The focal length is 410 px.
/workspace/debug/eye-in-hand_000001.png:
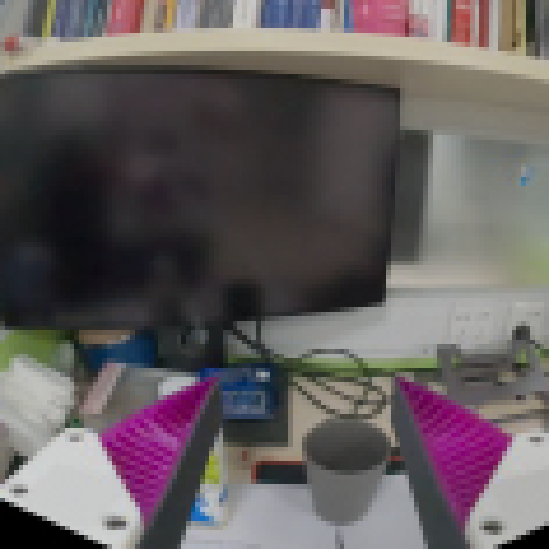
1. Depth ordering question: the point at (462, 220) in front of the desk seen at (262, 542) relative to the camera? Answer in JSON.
{"estimate": false}
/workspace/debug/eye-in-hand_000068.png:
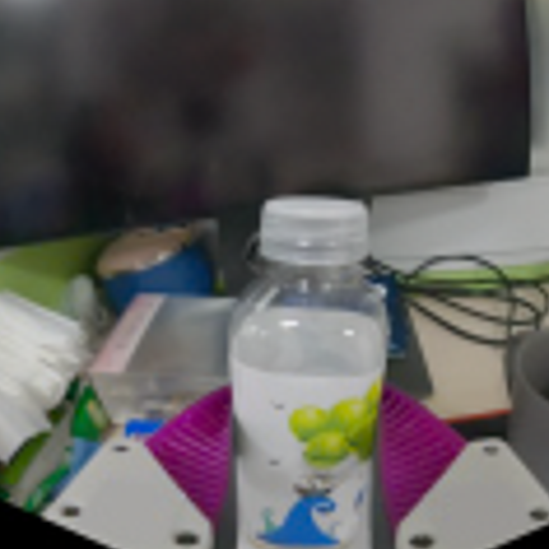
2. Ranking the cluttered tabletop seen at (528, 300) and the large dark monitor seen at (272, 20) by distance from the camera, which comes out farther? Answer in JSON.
{"estimate": "cluttered tabletop"}
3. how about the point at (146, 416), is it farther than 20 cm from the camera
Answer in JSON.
{"estimate": true}
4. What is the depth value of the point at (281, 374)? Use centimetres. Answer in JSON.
{"estimate_cm": 11.3}
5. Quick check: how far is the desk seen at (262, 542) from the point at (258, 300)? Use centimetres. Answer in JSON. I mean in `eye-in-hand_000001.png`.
{"estimate_cm": 31.0}
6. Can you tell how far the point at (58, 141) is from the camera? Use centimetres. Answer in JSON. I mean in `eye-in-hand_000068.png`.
{"estimate_cm": 26.9}
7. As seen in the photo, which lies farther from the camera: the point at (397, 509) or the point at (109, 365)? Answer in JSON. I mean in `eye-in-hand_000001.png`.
{"estimate": "point at (109, 365)"}
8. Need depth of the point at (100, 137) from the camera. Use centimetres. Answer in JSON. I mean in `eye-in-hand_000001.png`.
{"estimate_cm": 41.5}
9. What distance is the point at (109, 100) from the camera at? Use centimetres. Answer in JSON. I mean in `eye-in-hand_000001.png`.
{"estimate_cm": 40.4}
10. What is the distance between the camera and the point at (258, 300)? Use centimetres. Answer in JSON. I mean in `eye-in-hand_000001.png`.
{"estimate_cm": 54.1}
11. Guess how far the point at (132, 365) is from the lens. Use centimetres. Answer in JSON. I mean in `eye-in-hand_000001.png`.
{"estimate_cm": 57.3}
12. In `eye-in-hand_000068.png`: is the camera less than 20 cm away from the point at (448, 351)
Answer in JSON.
{"estimate": false}
